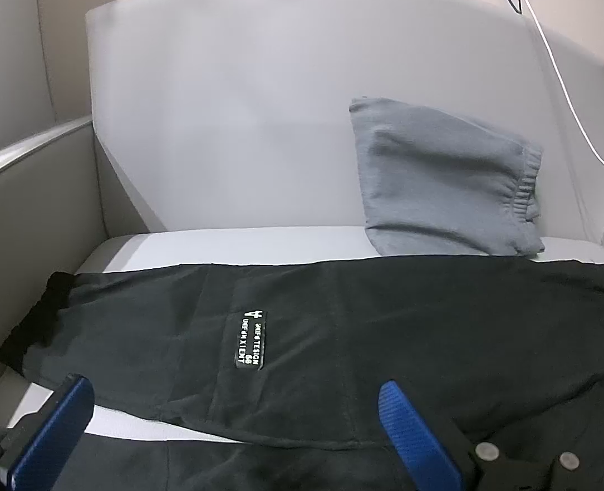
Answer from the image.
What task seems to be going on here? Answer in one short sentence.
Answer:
The robot seems to be handling or folding clothes.
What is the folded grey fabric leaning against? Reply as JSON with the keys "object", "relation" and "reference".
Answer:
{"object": "folded grey fabric", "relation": "leaning against", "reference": "pale upright back panel"}
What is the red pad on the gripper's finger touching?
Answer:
The gripper's pads are blue, not red.
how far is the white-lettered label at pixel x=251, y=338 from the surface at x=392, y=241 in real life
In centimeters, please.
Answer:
25.7
